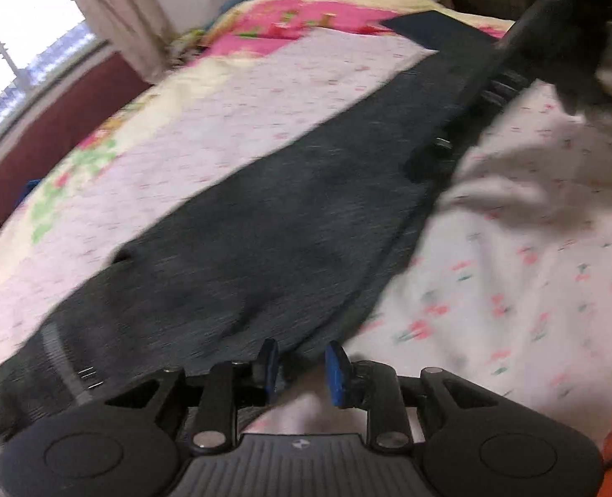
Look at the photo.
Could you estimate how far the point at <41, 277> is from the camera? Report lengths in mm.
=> 378 mm
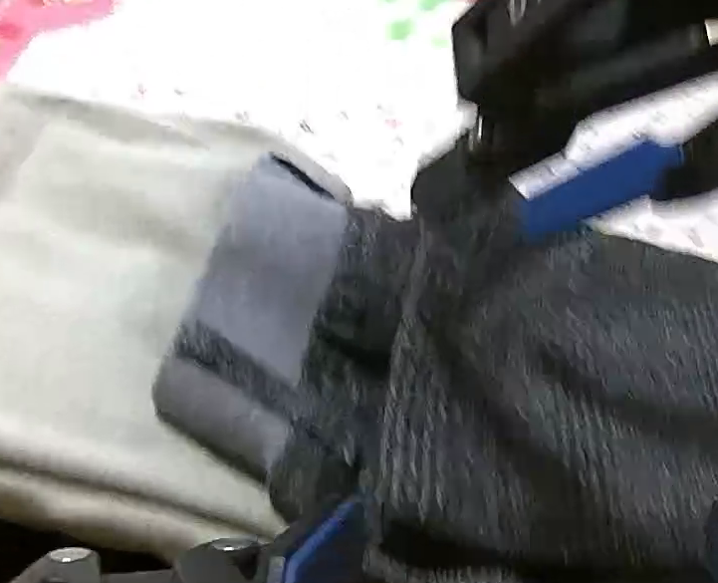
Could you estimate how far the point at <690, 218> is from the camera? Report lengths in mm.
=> 430 mm
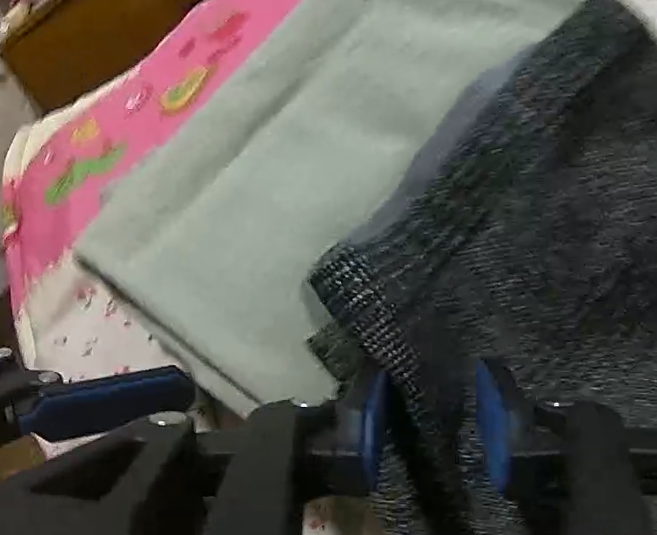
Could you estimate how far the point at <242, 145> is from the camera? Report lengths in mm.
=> 289 mm
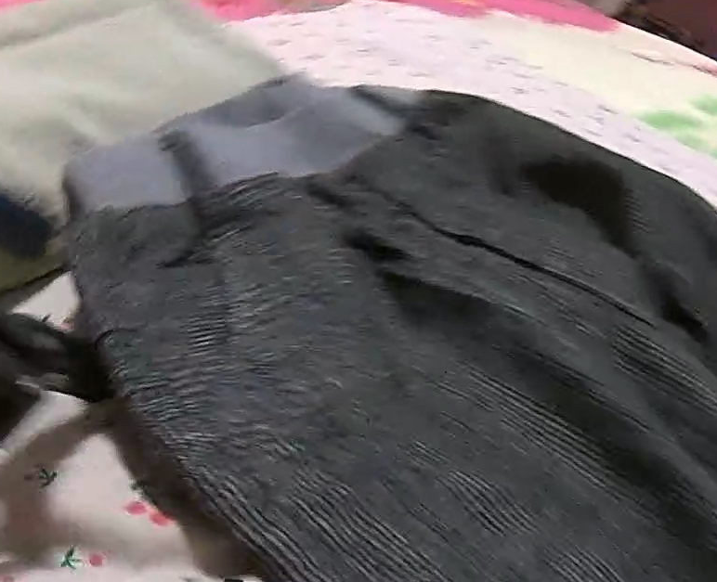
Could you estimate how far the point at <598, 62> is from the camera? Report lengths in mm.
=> 809 mm
